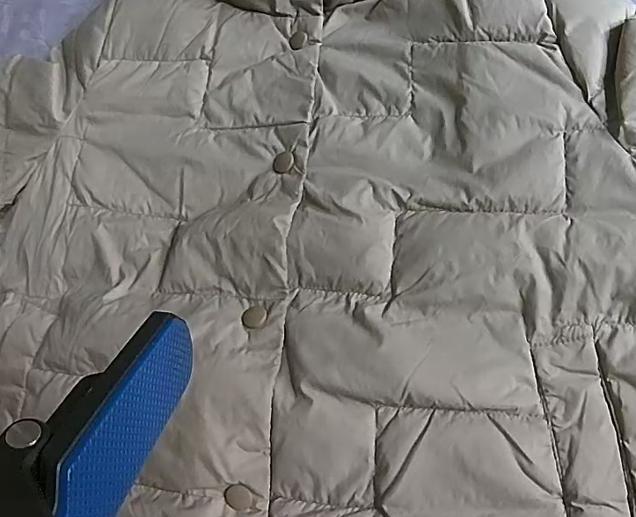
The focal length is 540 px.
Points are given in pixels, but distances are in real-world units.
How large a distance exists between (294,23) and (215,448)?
0.969 ft

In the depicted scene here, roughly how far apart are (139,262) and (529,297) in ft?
0.79

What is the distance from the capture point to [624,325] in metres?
0.27

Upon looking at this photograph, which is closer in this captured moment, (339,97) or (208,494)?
(208,494)

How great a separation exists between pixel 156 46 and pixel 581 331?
364 millimetres

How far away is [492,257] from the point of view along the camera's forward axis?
28.8 cm

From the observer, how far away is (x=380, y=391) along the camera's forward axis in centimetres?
27.2

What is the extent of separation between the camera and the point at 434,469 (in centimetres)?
25.4

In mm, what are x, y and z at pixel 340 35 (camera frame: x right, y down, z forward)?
(13, -160, 368)

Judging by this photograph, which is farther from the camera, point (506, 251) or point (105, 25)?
point (105, 25)

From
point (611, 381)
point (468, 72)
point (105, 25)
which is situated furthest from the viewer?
point (105, 25)

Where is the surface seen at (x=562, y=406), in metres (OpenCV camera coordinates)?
(0.123, 0.082, 0.257)

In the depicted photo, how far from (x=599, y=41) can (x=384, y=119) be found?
157mm

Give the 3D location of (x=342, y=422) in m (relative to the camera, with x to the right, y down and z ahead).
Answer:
(0.010, 0.085, 0.272)

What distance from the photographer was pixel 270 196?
33.6 cm

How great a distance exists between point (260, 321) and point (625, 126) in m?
0.25

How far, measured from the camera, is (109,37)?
400mm

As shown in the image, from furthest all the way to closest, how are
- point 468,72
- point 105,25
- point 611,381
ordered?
1. point 105,25
2. point 468,72
3. point 611,381

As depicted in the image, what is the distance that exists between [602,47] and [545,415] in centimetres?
24.0

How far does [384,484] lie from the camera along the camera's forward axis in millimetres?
256

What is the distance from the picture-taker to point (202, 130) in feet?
1.23

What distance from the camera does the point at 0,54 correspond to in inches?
18.65
